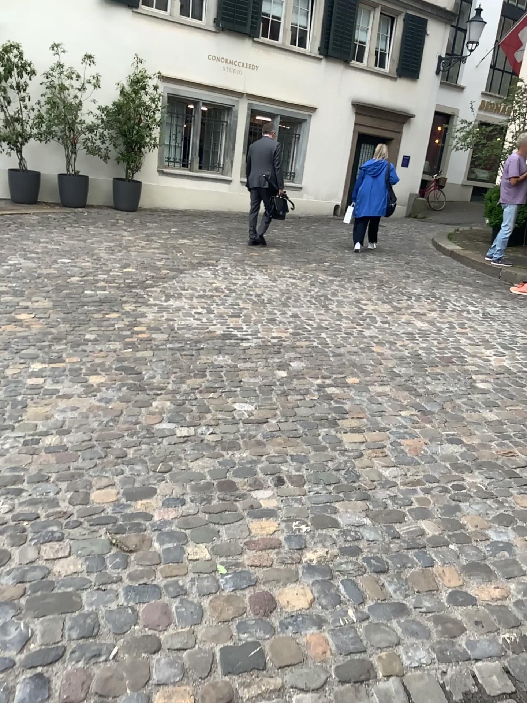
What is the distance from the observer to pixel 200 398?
127 inches

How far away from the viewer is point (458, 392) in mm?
3613

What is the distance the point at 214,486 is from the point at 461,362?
244cm

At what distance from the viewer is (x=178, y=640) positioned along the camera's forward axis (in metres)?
1.64

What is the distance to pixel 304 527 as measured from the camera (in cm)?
218

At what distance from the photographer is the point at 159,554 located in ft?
6.45

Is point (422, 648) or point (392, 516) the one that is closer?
point (422, 648)

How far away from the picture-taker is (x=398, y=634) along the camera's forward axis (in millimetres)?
1730

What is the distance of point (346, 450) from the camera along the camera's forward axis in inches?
110

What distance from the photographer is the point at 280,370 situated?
12.2ft

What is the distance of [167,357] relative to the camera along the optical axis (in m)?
3.80

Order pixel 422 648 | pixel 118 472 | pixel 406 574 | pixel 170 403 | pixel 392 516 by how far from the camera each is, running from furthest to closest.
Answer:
1. pixel 170 403
2. pixel 118 472
3. pixel 392 516
4. pixel 406 574
5. pixel 422 648

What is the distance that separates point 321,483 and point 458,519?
56 cm

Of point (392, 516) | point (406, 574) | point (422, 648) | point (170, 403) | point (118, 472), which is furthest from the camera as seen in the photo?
point (170, 403)

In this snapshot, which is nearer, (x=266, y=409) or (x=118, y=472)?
(x=118, y=472)

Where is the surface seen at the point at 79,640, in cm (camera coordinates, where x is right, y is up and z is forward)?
(-50, -82, 161)

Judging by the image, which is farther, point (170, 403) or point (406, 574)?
point (170, 403)

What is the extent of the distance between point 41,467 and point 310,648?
1.36 metres

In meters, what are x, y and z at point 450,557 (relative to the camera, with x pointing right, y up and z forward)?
(0.67, -0.76, 2.07)

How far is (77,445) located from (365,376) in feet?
6.20

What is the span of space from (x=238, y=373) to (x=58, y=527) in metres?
1.72

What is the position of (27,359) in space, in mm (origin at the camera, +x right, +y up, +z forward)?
(-1433, -97, 3566)

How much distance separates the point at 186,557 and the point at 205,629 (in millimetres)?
312
